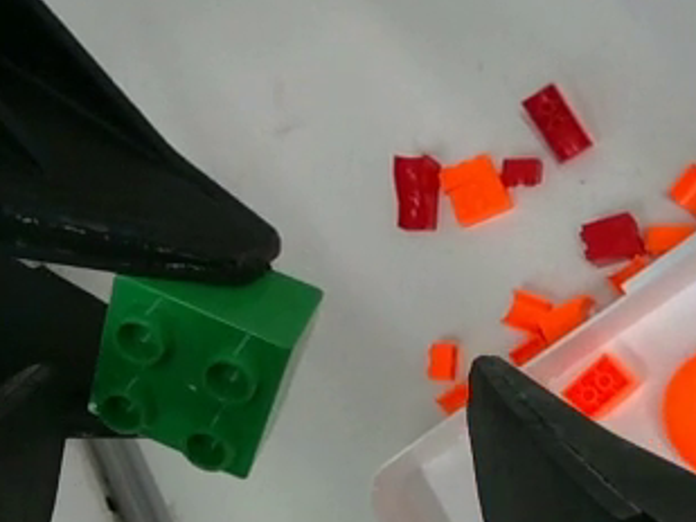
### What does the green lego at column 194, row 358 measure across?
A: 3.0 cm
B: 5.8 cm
A

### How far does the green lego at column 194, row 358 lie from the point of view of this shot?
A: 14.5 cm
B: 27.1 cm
A

